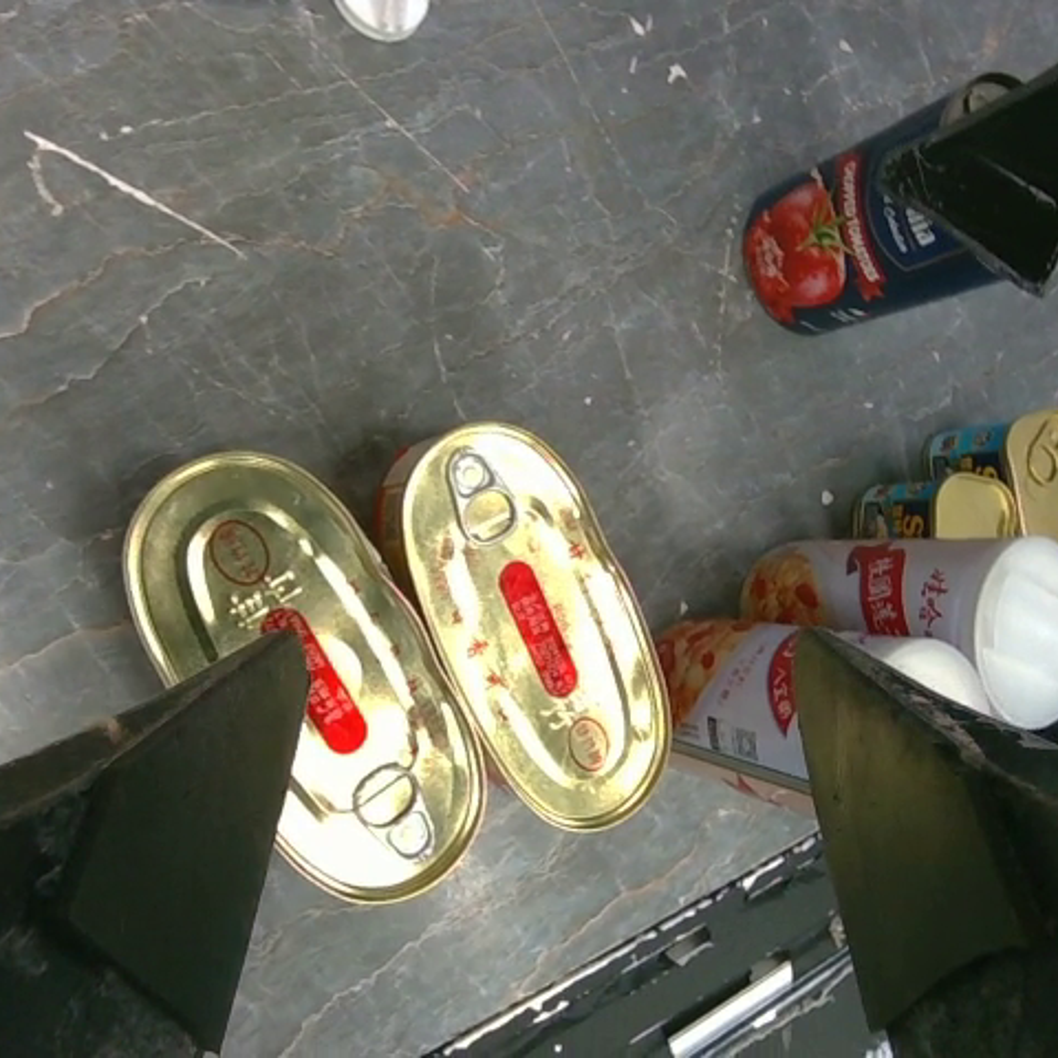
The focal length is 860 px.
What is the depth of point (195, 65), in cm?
28.0
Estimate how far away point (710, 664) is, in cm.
31.7
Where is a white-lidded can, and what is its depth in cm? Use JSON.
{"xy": [1008, 600], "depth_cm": 28.2}
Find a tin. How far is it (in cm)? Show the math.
Location: (243, 549)
Endpoints: (172, 475), (445, 871)
Size in pixels = √((445 − 172)² + (871 − 475)²) = 481 px
Actual size ≈ 14.5 cm
Depth = focal length × actual size ÷ size in pixels = 860 × 14.5 ÷ 481 = 25.9 cm
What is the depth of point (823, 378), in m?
0.411
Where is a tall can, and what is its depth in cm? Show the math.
Location: (836, 252)
Endpoints: (862, 141), (945, 297)
Size in pixels = √((945 − 862)² + (297 − 141)²) = 177 px
Actual size ≈ 6.9 cm
Depth = focal length × actual size ÷ size in pixels = 860 × 6.9 ÷ 177 = 33.5 cm
